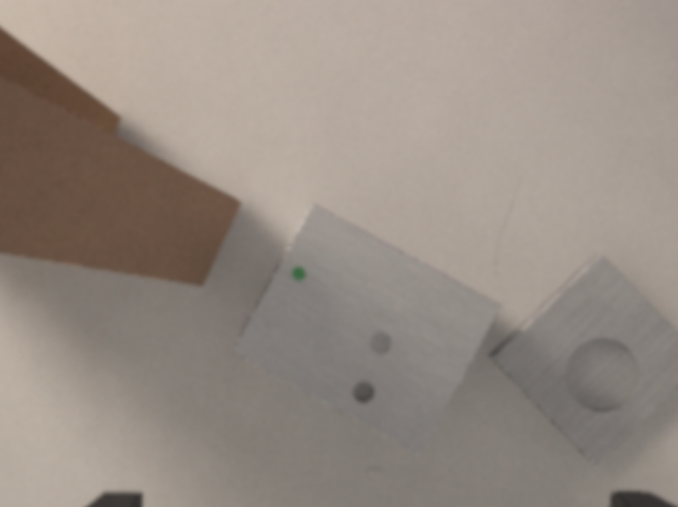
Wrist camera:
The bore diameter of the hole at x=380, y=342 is 1 centimetre.
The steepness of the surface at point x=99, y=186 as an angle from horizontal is 75 deg.
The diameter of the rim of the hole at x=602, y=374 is 3 centimetres.
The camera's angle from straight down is 4 deg.
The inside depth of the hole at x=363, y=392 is 1 centimetre.
